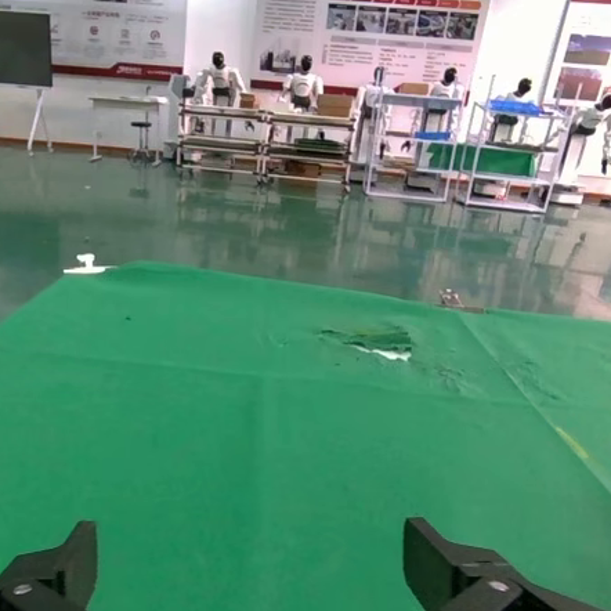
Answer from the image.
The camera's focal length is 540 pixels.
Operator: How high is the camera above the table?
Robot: It's 0.250 m up.
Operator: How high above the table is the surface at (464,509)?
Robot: It's 0.000 m up.
